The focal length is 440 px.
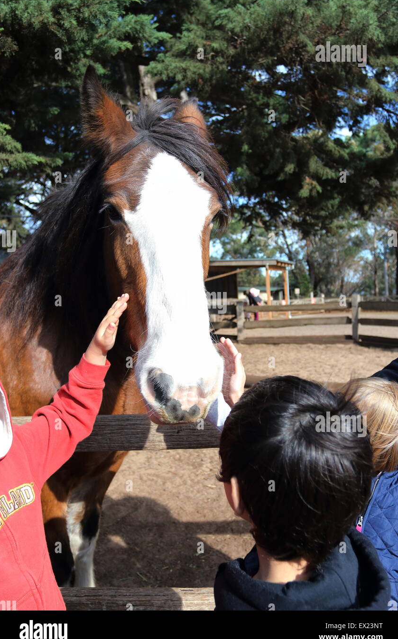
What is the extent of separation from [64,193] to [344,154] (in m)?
6.71

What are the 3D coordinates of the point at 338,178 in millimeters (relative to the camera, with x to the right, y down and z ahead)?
(2540, -2561, 7956)

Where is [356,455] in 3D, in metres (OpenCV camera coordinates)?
(0.34, 0.30, 0.96)

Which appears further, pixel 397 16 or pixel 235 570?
pixel 397 16

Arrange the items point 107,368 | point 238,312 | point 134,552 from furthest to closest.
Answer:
point 238,312 → point 134,552 → point 107,368

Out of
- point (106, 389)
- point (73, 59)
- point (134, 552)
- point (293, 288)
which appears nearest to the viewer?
point (106, 389)

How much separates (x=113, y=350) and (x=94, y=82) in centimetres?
133

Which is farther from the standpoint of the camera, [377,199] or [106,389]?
[377,199]

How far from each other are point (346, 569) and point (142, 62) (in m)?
8.59

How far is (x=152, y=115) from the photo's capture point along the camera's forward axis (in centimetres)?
223

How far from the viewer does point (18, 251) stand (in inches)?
111

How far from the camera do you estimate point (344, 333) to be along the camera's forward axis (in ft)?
49.7

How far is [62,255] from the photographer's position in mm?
2296

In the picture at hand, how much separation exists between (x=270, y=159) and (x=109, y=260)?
594cm

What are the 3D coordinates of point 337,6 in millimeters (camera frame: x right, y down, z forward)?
(1785, -4025, 5667)

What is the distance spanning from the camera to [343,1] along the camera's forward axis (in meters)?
5.59

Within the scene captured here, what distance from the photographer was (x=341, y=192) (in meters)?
8.50

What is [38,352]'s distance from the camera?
7.44 feet

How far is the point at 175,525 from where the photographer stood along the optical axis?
423 cm

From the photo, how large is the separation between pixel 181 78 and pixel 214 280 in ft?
66.9

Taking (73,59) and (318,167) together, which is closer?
(73,59)

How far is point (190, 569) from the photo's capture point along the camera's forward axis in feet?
11.7

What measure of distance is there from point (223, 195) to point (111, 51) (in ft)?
16.1
